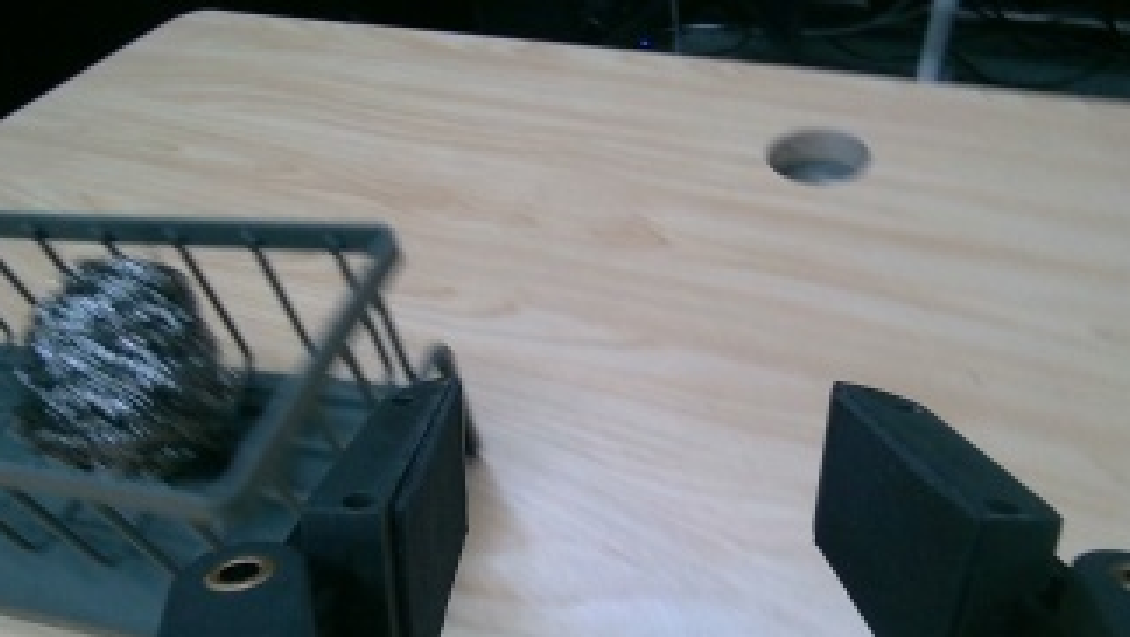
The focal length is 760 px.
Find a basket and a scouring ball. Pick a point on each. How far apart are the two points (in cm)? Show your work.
Basket: pixel (68, 547), depth ≈ 25.0 cm
Scouring ball: pixel (127, 407), depth ≈ 21.5 cm
Difference across the image ≈ 6.2 cm
Depth difference = 25.0 - 21.5 = 3.5 cm
Distance = sqrt(difference across the image^2 + depth difference^2) = sqrt(6.2^2 + 3.5^2) = 7.1 cm
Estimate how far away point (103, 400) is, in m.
0.213
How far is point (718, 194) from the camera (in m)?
0.368
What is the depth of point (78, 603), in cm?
24.1
